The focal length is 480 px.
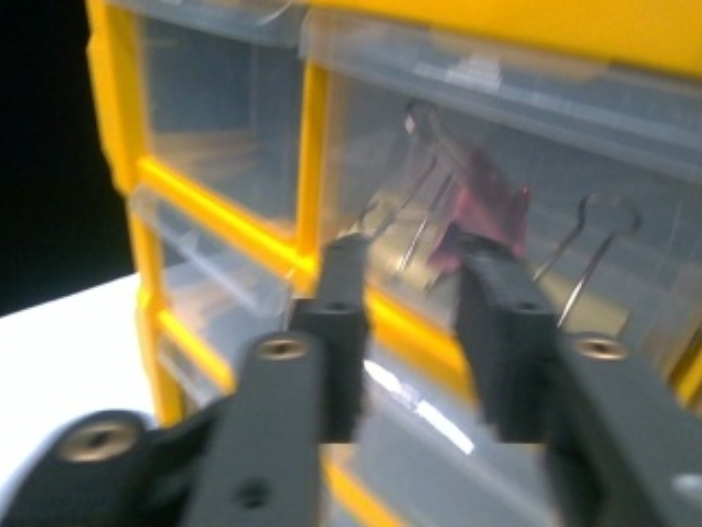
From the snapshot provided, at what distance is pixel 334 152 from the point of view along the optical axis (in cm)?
16.3

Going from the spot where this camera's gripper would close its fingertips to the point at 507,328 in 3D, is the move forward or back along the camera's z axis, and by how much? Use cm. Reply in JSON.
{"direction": "back", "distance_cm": 3.3}

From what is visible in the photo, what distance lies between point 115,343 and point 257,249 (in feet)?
1.009

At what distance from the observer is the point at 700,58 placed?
7.3 cm

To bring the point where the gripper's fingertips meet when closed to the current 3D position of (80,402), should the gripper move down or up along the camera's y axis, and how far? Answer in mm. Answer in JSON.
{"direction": "down", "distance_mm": 99}

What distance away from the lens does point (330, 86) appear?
6.08 inches

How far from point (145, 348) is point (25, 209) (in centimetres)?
28.0

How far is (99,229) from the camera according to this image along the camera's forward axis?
51.9 cm

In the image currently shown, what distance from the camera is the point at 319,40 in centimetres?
13.6

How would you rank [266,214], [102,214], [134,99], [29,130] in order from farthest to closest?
[102,214]
[29,130]
[134,99]
[266,214]

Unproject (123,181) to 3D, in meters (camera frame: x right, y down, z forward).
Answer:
(-0.114, -0.041, 0.244)

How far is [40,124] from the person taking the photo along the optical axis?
467mm

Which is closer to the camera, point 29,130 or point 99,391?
point 99,391

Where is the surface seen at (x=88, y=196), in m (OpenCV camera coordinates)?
(-0.272, -0.070, 0.507)

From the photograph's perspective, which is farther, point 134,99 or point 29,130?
point 29,130

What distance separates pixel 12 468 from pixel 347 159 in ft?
1.067

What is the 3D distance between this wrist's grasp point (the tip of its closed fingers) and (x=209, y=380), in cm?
18.1

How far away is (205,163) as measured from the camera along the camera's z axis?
0.215 m

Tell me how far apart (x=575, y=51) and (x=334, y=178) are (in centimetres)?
9.3

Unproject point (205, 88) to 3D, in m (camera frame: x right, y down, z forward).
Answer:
(-0.061, -0.073, 0.202)

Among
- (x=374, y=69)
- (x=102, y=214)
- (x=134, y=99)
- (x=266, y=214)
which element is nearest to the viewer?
(x=374, y=69)

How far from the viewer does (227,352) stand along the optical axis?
250 mm

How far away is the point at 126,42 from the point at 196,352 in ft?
0.507

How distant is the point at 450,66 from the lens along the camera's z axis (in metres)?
0.113

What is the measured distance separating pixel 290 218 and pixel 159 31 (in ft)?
0.339

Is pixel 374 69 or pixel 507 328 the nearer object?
pixel 507 328

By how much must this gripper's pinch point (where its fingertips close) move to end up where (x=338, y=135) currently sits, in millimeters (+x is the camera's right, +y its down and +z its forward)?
(-18, -52, 48)
